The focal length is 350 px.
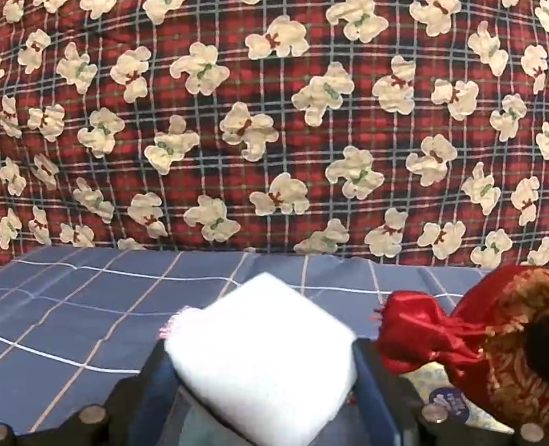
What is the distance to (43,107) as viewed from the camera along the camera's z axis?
42.7 centimetres

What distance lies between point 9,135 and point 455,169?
0.698m

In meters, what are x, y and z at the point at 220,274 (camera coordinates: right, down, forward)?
(-0.067, 0.063, 0.427)

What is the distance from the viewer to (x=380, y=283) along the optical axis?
414mm

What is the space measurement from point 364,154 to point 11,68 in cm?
56.7

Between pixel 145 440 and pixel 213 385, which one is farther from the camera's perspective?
pixel 213 385

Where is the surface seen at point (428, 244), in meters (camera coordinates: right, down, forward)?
(0.228, 0.028, 0.484)

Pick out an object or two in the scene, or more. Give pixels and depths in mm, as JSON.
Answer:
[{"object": "white foam block", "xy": [268, 392], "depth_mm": 94}, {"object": "bear-print quilt", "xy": [274, 67], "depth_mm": 402}, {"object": "blue checked tablecloth", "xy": [17, 324], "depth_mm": 285}]

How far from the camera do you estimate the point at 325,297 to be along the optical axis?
0.378m

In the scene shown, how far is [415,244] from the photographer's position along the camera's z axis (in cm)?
48.5

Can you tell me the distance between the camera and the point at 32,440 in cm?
5.8

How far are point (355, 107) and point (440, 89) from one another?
12.4 centimetres

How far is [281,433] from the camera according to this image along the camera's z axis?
86 millimetres

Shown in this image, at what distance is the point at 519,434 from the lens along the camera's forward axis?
0.058m

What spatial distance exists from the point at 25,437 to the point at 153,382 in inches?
1.59

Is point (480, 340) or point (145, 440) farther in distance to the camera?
point (480, 340)

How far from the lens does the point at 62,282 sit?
0.385 metres
